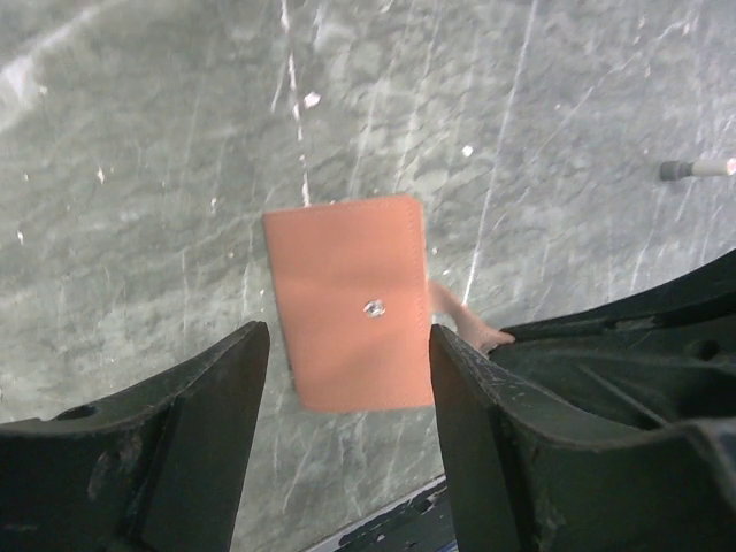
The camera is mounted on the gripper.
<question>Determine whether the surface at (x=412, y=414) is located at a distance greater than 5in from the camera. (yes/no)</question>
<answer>Yes</answer>
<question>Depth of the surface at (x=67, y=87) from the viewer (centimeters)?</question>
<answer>Roughly 17.6cm</answer>
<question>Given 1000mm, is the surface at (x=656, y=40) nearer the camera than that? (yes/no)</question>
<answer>Yes</answer>
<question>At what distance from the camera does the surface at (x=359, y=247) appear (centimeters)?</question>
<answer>Roughly 21.1cm</answer>
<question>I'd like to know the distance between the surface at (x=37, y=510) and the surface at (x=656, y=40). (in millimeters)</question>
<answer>Roughly 504mm</answer>
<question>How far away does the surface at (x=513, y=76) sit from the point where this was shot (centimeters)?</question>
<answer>Roughly 30.3cm</answer>
